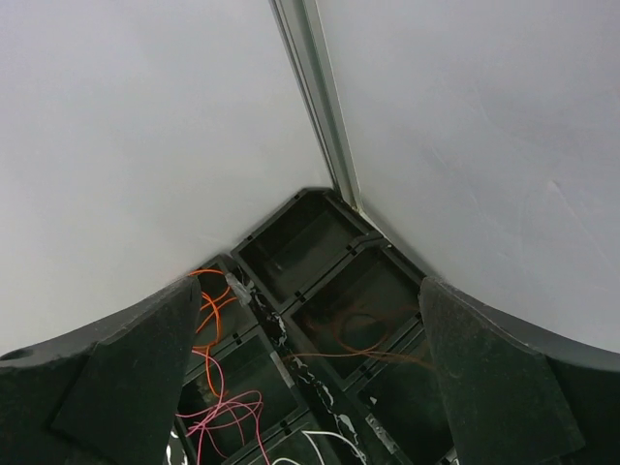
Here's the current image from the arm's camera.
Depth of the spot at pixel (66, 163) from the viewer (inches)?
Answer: Somewhere near 13 in.
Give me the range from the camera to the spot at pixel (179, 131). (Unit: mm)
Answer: It's about 365 mm away.
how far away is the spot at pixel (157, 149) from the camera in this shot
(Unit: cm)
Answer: Looks like 37 cm.
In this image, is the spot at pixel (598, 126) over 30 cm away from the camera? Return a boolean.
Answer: false
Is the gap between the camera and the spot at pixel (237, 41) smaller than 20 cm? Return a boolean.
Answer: false
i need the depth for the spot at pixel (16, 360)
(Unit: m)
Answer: 0.07 m, roughly.
